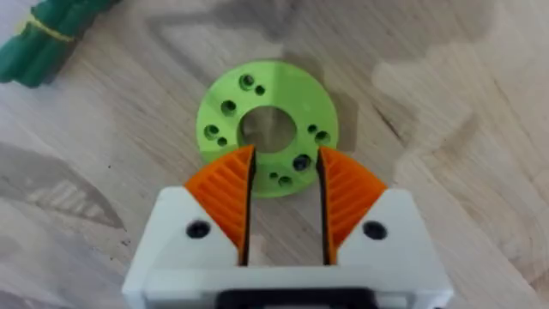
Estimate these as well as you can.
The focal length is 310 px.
The point at <268, 250> or the point at <491, 100>, which one's closer?
The point at <491, 100>.
does the camera sit more than 5 in from the point at <259, 14>
Yes or no?
Yes.
Taking depth into account, what's the distance between the point at <259, 14> and the point at <472, 206>?
Approximately 7.9 in.
Guess how far the point at <130, 106> is from the lens.
Approximately 8.3 in.
Give the depth of the point at <226, 150> relative to the camera.
Approximately 7.8 in.
Please report the distance between the lens and the point at <472, 206>.
Approximately 9.1 in.
Give the depth of the point at <480, 187> relative to the camera.
Approximately 8.9 in.
